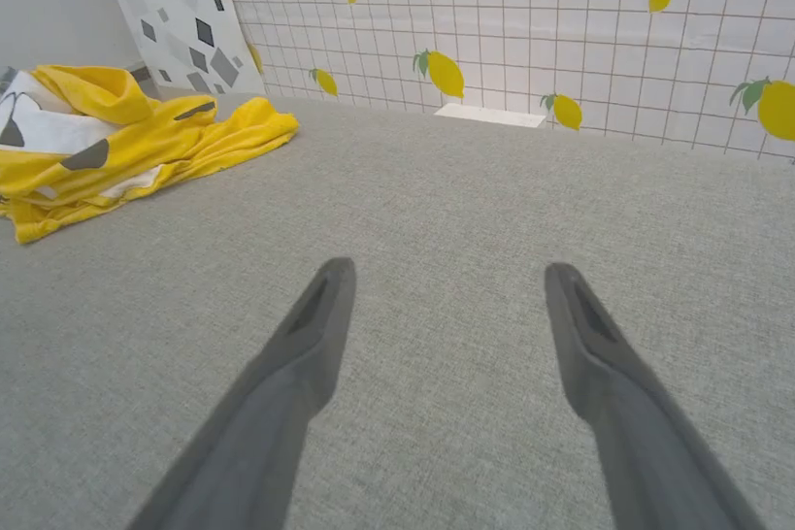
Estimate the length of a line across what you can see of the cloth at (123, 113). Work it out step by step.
Actual span ≈ 8.9 cm
Opposite edges: (106, 68), (152, 191)
Apparent span = √((152 - 106)² + (191 - 68)²) = 131 px
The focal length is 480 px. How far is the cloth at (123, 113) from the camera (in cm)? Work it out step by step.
Distance = focal length × actual span / apparent span = 480 × 8.9 / 131 = 32.6 cm
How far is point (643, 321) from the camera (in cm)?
20.5
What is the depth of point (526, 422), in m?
0.17
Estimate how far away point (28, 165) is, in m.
0.30
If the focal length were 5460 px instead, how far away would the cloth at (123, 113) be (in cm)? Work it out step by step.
Distance = focal length × actual span / apparent span = 5460 × 8.9 / 131 = 370.9 cm
